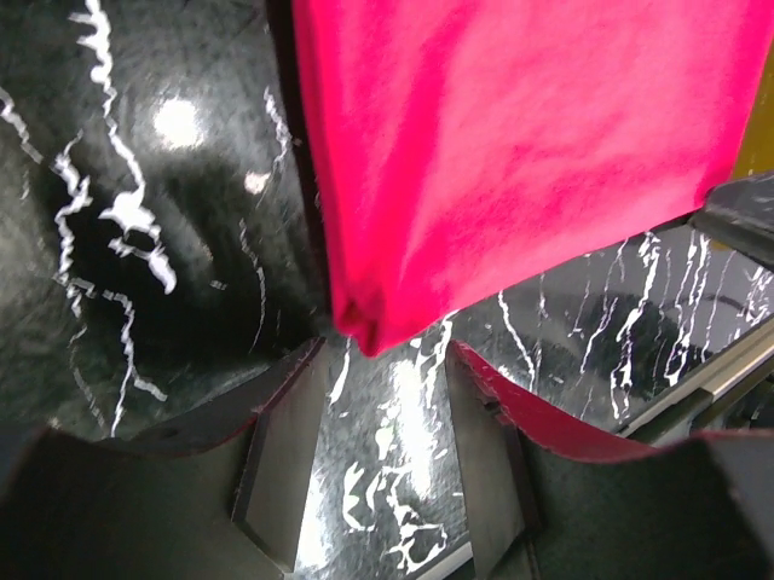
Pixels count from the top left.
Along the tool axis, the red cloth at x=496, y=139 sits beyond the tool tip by 4.9 cm.
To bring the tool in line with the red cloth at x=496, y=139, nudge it right.
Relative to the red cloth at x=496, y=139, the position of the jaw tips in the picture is lower.
